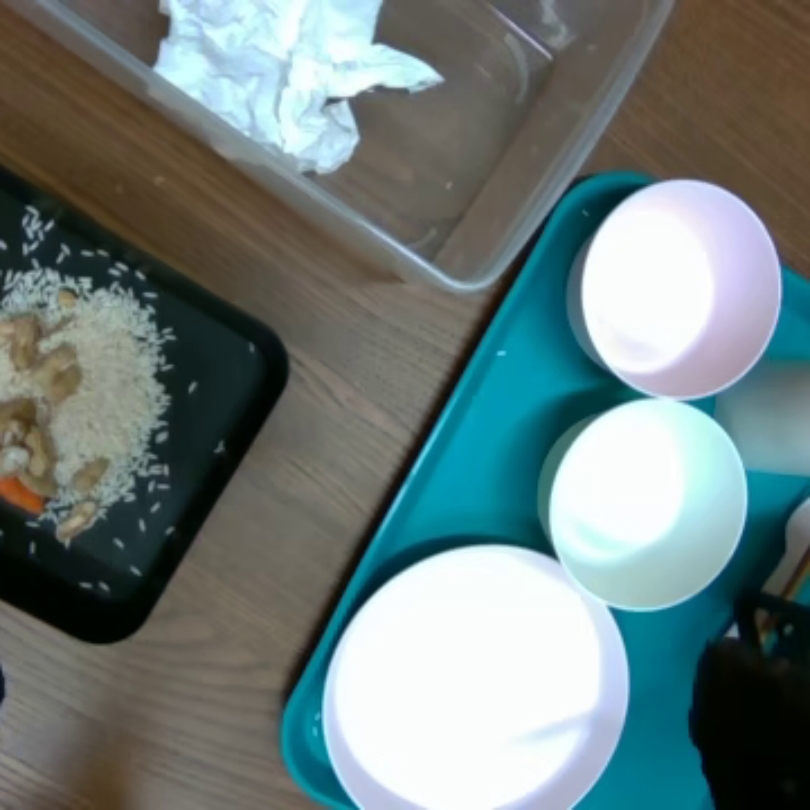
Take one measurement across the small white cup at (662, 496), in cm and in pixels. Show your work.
Real size: about 11.5 cm
Endpoints: (556, 549), (739, 458)
Size in the image = sqrt((739 - 556)^2 + (549 - 458)^2) = 204 px
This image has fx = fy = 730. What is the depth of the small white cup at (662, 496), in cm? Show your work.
Distance = focal length * real size / size in the image = 730 * 11.5 / 204 = 41.2 cm
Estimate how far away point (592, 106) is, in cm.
34.5
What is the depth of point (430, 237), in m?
0.42
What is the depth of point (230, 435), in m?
0.41
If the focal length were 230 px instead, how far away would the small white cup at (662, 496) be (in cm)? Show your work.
Distance = focal length * real size / size in the image = 230 * 11.5 / 204 = 13.0 cm
